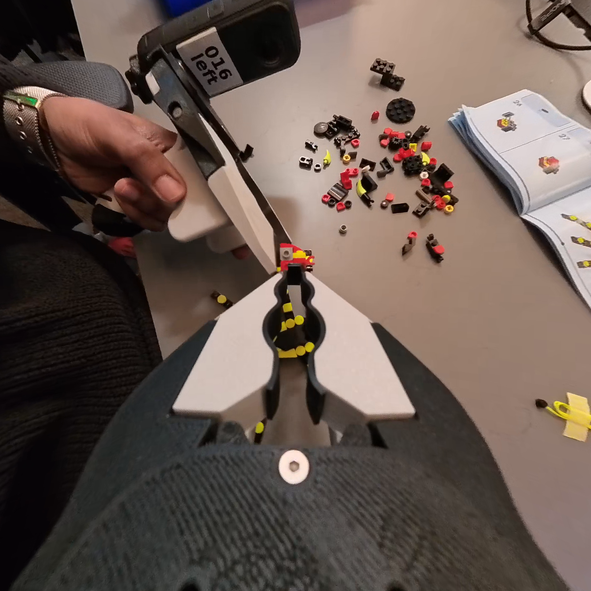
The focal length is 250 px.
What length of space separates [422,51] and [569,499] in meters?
0.473

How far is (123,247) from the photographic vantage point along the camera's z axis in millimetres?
302

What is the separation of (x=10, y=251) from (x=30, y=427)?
150 millimetres

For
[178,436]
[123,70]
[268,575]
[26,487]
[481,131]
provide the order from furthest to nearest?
[123,70] → [481,131] → [26,487] → [178,436] → [268,575]

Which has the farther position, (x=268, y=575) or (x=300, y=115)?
(x=300, y=115)

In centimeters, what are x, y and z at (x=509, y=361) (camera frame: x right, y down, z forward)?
(18.5, 5.7, 21.4)

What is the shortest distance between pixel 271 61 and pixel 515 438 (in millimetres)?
348

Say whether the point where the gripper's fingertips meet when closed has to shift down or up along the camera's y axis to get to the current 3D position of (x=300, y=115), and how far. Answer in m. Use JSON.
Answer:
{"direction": "up", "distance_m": 0.194}

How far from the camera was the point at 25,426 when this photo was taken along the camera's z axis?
5.57 inches

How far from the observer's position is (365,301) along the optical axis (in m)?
0.232

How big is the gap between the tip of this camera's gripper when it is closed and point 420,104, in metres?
0.284

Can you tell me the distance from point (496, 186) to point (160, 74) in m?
0.307

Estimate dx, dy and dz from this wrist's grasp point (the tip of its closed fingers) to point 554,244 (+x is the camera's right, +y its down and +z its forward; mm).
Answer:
(239, -33, 76)

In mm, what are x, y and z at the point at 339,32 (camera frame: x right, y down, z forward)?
(57, -336, 317)

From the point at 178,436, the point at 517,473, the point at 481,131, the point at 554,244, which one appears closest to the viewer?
the point at 178,436

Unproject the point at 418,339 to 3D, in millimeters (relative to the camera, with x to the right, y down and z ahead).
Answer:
(110, 40, 222)

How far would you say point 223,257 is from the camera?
0.247 metres

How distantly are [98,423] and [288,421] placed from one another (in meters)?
0.136

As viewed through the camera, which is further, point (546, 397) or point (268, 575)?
point (546, 397)

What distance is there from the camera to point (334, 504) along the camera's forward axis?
45mm

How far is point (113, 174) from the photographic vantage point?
18.6 cm

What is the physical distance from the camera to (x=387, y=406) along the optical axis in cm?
6.5

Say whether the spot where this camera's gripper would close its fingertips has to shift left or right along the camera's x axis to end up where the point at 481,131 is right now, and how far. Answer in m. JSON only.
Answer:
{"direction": "right", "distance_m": 0.195}

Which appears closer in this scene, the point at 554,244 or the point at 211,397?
the point at 211,397

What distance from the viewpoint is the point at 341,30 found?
1.041 ft

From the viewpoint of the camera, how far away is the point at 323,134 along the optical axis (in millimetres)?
278

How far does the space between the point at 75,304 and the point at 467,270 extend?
0.327 metres
